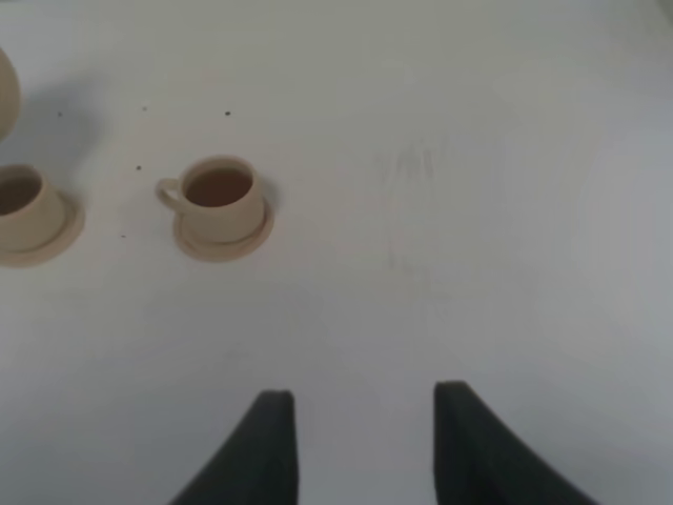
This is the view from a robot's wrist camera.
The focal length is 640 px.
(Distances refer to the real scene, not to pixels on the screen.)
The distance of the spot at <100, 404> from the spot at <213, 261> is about 12.4cm.
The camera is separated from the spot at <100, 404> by 39.9cm.
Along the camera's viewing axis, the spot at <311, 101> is 57.4cm out.
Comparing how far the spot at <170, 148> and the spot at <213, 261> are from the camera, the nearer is the spot at <213, 261>.
